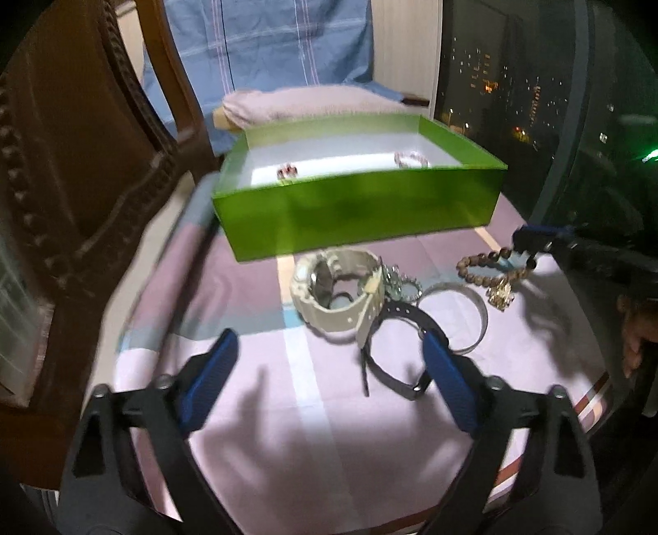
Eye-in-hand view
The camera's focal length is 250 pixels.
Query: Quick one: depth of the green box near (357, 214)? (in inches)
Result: The depth is 8 in.
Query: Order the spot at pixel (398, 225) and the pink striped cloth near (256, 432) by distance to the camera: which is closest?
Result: That would be the pink striped cloth near (256, 432).
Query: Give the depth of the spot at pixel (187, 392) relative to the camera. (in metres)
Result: Close to 0.06 m.
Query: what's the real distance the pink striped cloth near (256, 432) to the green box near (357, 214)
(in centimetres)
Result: Approximately 18 cm.
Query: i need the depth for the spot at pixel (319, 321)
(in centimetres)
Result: Maybe 15 cm.
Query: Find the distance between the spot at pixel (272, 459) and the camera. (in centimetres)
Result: 11 cm.
